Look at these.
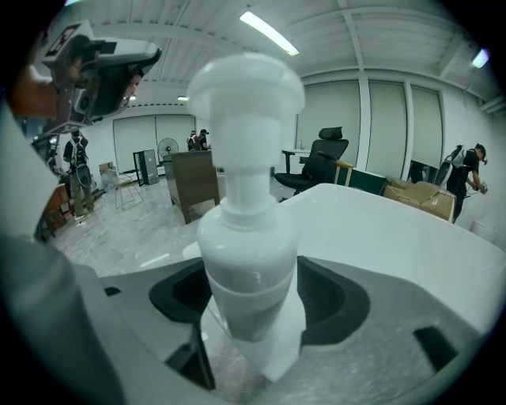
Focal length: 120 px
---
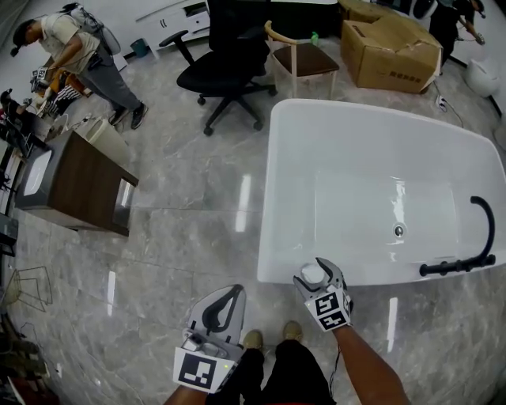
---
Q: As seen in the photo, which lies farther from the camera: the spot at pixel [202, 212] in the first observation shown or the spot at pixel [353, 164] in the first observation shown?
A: The spot at pixel [353, 164] in the first observation shown
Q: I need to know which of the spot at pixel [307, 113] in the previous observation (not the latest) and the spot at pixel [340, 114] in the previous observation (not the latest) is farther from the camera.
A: The spot at pixel [307, 113] in the previous observation (not the latest)
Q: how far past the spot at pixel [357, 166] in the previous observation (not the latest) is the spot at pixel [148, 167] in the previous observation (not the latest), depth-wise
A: 0.88 metres
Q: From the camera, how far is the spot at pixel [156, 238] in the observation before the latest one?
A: 0.99 metres
